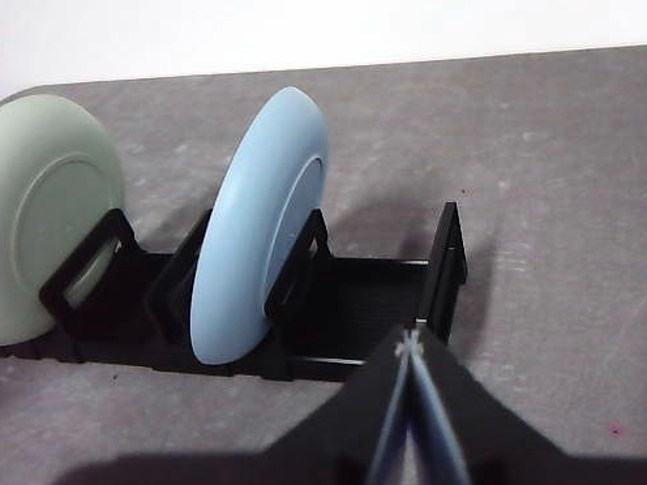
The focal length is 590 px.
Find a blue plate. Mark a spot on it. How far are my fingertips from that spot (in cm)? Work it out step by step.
Where the fingertips would meet: pixel (410, 341), depth ≈ 13.4 cm
Blue plate: pixel (271, 189), depth ≈ 33.7 cm
Forward = object depth − fingertip depth = 33.7 − 13.4 = 20.3 cm
Right of the fingertips ≈ -8.0 cm
Down from the fingertips ≈ -4.8 cm
Straight-line distance = √(forward² + right² + down²) = √(20.3² + (-8.0)² + (-4.8)²) = 22.3 cm
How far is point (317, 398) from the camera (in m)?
0.423
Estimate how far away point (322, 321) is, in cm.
47.1
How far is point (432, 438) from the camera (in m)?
0.097
